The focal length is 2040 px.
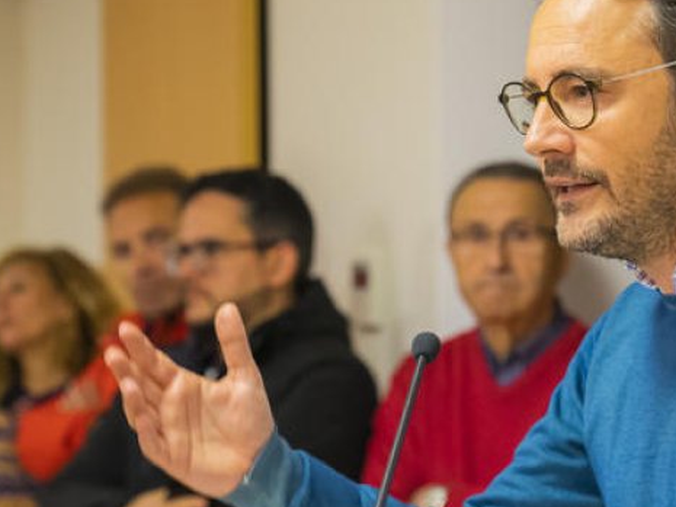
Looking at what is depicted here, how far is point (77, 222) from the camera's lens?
6.15 metres

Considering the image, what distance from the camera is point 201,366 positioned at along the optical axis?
11.2 ft

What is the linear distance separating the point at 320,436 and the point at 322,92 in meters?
1.21

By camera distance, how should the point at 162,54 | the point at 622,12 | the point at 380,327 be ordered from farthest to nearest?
the point at 162,54
the point at 380,327
the point at 622,12

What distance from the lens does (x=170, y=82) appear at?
5024 mm

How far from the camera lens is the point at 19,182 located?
667cm

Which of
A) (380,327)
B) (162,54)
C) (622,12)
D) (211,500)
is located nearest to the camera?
(622,12)

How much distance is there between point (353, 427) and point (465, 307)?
20.5 inches

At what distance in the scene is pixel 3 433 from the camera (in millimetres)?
4213

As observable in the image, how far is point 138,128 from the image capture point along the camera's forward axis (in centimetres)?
527

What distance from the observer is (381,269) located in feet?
13.2

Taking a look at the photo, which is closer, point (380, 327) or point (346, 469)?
point (346, 469)

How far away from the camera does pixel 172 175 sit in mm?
4443

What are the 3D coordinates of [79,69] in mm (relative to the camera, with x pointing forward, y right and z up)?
(6091, -772, 551)

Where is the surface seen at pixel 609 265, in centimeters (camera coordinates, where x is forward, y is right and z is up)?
(375, 50, -2)

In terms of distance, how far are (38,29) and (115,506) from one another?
3368mm

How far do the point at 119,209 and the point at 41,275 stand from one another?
221mm

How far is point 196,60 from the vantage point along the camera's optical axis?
485 cm

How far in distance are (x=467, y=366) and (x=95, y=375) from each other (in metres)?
1.15

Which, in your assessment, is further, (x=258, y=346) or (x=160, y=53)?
(x=160, y=53)

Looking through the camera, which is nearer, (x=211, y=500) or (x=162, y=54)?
(x=211, y=500)

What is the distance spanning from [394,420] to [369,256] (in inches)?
32.9

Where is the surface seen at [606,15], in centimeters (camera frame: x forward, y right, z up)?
(177, 23, 21)
